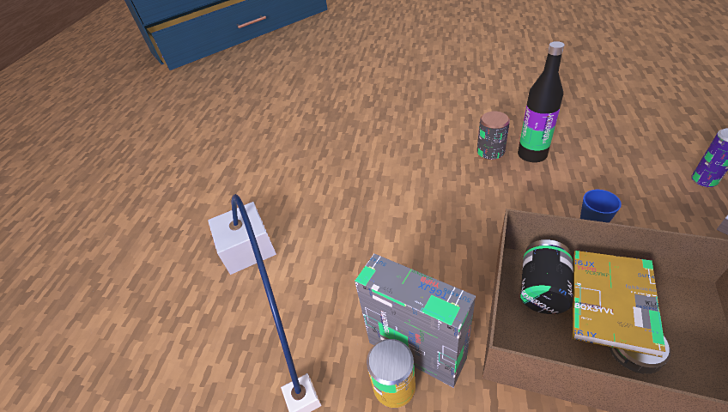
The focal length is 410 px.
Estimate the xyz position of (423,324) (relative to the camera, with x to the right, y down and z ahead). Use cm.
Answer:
(8.8, 17.4, 59.9)

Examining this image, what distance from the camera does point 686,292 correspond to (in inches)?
30.32

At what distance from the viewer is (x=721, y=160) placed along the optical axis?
88.6 cm

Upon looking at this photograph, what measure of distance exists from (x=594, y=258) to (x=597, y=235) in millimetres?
53

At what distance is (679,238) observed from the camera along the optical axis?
72.9cm

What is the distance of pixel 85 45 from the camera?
2072 mm

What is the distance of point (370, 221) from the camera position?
99.5cm

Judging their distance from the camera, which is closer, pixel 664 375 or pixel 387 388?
pixel 387 388

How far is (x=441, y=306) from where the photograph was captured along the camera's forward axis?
0.58 meters

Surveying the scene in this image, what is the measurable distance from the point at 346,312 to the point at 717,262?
0.69 metres

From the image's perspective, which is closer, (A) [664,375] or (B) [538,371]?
(B) [538,371]

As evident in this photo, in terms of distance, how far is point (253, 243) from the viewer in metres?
0.67

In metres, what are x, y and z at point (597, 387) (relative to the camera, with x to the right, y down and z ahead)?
(0.347, 0.270, 0.606)

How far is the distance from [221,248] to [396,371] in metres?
0.47

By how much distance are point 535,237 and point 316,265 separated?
0.47 metres

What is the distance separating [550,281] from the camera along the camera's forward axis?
2.362 feet

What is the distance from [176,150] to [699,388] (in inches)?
55.10

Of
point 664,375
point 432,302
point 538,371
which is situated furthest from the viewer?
point 664,375

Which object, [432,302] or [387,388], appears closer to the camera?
[432,302]

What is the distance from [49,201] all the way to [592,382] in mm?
1431

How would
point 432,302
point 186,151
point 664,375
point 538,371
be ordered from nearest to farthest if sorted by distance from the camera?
point 432,302, point 538,371, point 664,375, point 186,151

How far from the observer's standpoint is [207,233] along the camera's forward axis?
1.03 metres

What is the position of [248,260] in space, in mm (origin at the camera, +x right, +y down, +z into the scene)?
(-263, 124, 928)
